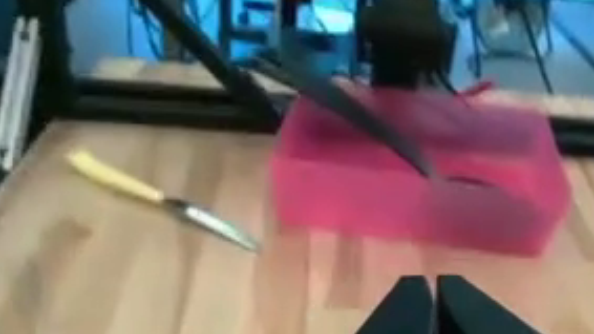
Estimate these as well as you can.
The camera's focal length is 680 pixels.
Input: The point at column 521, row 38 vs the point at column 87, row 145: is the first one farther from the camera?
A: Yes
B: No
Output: A: Yes
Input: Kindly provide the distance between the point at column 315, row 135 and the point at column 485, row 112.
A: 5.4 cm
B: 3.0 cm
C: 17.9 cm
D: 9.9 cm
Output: C: 17.9 cm
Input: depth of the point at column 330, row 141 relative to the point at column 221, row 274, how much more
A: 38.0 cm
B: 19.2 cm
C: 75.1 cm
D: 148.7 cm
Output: B: 19.2 cm
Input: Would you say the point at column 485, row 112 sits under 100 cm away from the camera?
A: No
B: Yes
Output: B: Yes
